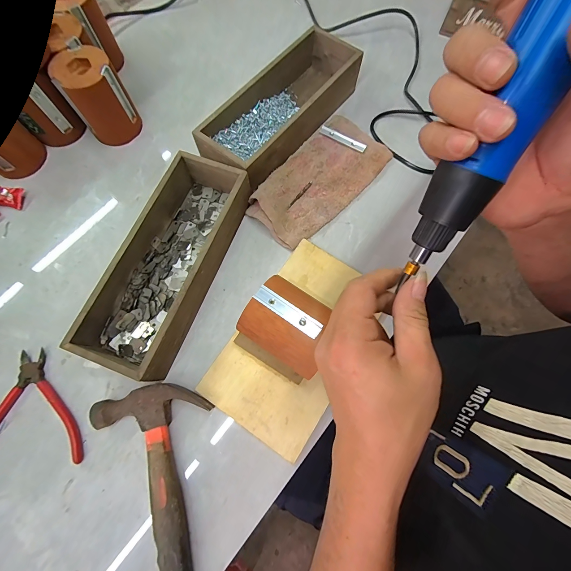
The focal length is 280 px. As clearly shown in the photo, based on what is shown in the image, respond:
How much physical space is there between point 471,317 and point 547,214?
3.756 ft

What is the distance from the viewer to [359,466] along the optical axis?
0.571ft

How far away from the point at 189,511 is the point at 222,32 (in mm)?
785

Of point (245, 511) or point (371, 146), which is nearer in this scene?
point (245, 511)

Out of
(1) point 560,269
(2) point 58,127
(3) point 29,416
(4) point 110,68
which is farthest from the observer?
(2) point 58,127

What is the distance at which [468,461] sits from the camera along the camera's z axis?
18.8 cm

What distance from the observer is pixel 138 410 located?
321 mm

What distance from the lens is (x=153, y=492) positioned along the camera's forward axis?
299mm

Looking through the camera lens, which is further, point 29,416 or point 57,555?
point 29,416

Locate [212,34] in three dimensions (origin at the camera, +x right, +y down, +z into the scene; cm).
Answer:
(-14.2, -48.8, 55.3)

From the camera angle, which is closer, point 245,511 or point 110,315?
point 245,511

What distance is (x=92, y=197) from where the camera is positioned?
437 millimetres

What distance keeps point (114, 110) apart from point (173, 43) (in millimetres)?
236

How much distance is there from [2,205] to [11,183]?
3.8 centimetres

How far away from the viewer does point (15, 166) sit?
16.69 inches

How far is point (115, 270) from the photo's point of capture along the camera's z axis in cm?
34.6

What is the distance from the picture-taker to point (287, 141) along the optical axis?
1.380ft

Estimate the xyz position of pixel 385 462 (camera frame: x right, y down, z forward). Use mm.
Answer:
(58, 102, 164)

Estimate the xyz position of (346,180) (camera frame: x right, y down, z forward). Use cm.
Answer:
(9.4, -16.3, 44.2)

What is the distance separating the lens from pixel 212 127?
0.420m

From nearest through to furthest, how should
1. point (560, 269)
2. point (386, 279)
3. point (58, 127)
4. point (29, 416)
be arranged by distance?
1. point (386, 279)
2. point (560, 269)
3. point (29, 416)
4. point (58, 127)

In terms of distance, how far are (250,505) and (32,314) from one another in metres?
0.366

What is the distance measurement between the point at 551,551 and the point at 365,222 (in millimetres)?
360
